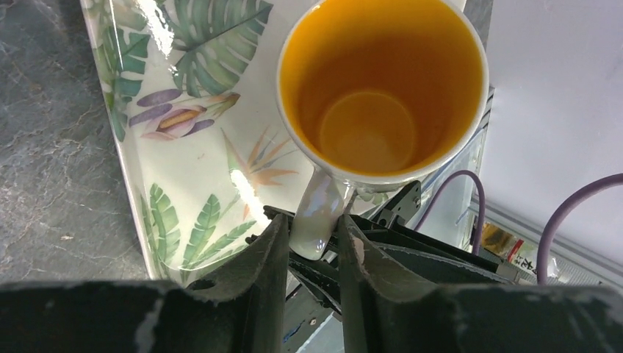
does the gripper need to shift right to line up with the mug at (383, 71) yep
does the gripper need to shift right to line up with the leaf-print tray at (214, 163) nope
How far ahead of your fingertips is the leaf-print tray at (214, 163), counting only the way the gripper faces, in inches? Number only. 2.3
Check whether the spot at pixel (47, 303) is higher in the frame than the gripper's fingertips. nope
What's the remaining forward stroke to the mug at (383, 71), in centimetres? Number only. 4.4
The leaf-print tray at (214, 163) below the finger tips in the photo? nope
